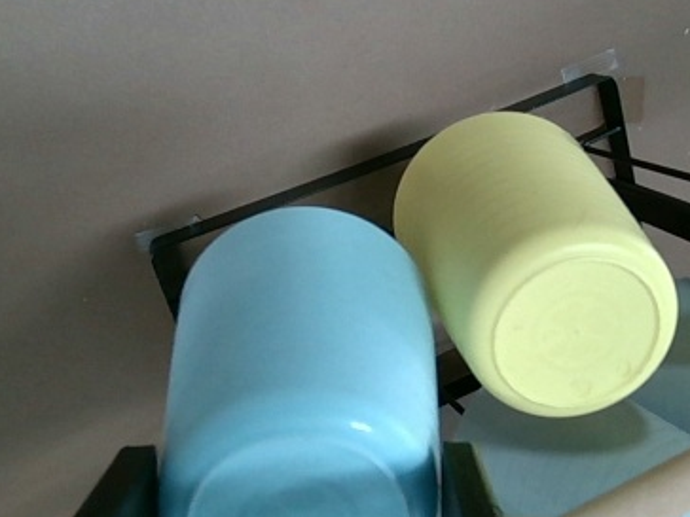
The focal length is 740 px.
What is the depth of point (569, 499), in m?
0.235
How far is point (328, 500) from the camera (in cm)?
13.7
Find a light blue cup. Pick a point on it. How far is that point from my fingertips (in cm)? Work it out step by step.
Where the fingertips would meet: at (301, 476), depth: about 16.4 cm
Light blue cup: at (300, 417), depth: about 13.4 cm
Ahead = object depth - fingertip depth = 13.4 - 16.4 = -3.0 cm
Right of the fingertips: about 0.2 cm
Down from the fingertips: about -2.2 cm
Straight-line distance = sqrt(ahead^2 + right^2 + down^2) = sqrt((-3.0)^2 + 0.2^2 + (-2.2)^2) = 3.7 cm
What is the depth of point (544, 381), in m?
0.195
